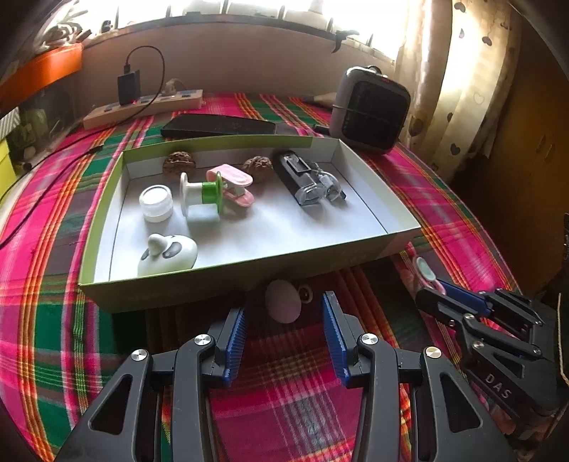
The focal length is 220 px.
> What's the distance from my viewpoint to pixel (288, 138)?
about 0.215 meters
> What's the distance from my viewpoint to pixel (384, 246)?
about 0.153 meters
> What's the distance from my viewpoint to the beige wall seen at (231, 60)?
about 0.379 meters
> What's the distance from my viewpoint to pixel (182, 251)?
about 0.112 meters
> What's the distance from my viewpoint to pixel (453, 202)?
about 0.299 meters
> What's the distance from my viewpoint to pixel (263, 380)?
about 0.103 meters
